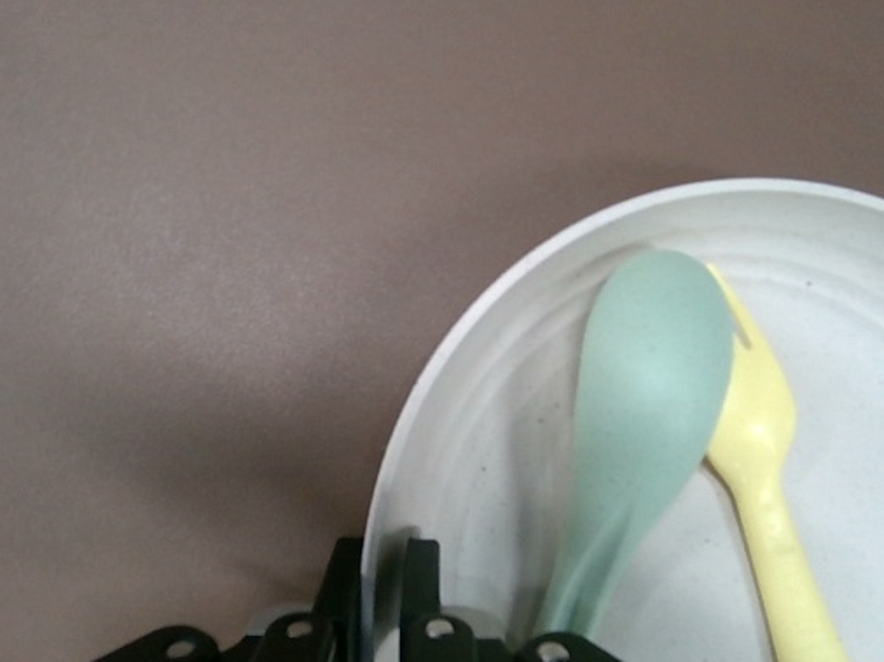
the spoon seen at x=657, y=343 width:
31 mm
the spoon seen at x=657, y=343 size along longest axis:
80 mm
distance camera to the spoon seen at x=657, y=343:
160 mm
